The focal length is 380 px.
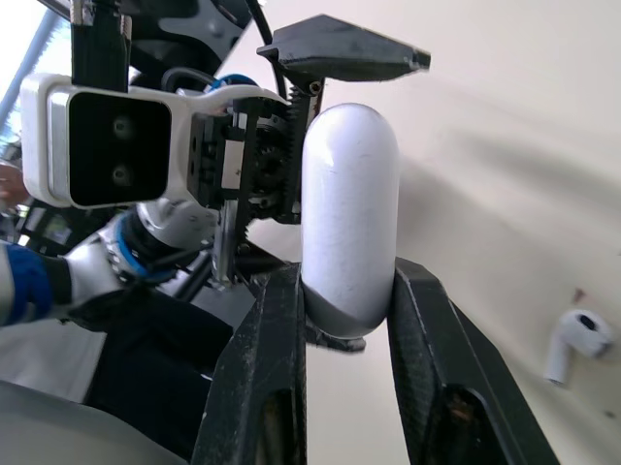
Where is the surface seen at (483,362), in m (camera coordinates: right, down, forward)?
(0.029, 0.022, 0.063)

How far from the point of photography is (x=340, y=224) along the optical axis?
7.8 centimetres

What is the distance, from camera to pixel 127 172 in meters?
0.145

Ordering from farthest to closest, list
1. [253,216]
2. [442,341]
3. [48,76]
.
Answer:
1. [253,216]
2. [48,76]
3. [442,341]

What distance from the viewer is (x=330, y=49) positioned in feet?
0.364

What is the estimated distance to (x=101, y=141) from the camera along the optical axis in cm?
13.4

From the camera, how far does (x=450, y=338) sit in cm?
6.5

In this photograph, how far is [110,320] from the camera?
33.3cm

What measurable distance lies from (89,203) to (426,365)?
132 mm

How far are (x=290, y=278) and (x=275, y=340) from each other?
0.019 m

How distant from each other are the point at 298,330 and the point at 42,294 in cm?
32.0

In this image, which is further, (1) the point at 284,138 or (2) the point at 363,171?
(1) the point at 284,138

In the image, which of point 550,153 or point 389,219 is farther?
point 550,153

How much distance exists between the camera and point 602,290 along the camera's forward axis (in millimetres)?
144

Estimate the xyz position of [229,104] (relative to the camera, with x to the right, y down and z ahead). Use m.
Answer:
(-0.035, -0.055, 0.160)

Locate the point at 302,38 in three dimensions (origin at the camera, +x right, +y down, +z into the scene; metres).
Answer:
(-0.003, -0.064, 0.123)

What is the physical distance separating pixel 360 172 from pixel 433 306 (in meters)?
0.030

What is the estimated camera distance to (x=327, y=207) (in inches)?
3.12

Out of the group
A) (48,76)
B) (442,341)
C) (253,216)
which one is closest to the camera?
(442,341)

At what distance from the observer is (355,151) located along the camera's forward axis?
0.253 feet

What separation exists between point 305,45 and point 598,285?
0.467 feet

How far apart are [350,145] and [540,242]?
134 millimetres

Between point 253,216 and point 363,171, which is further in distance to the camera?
point 253,216
